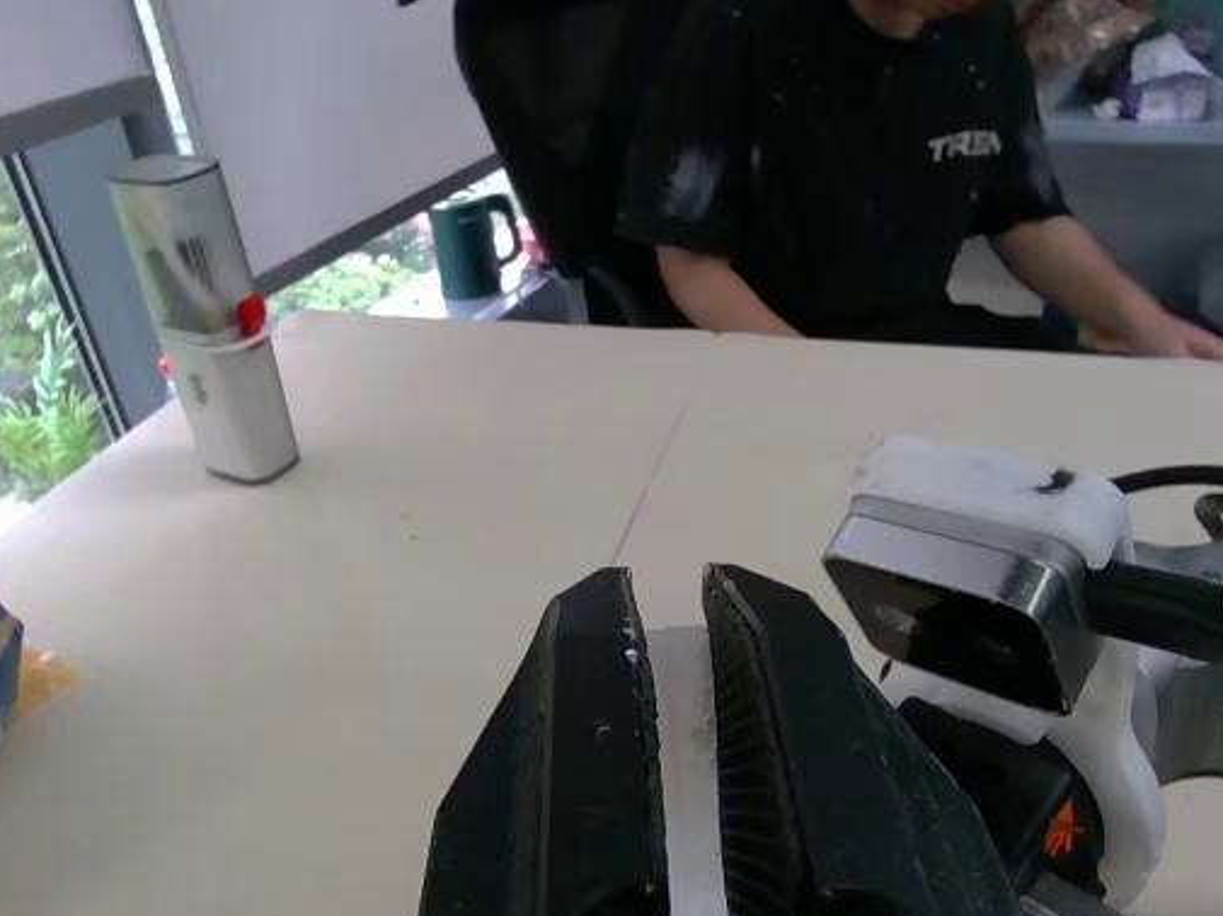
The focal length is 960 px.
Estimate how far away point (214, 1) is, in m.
0.933
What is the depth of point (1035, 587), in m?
0.150
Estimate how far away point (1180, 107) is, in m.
1.340
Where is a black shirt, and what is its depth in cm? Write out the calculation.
Location: (824, 153)
Edge pixels: (656, 88), (1055, 215)
Apparent size = sqrt((1055 - 656)**2 + (215 - 88)**2) = 419 px
True size ~ 43.3 cm
Distance from the camera = focal length * true size / apparent size = 960 * 43.3 / 419 = 99.2 cm
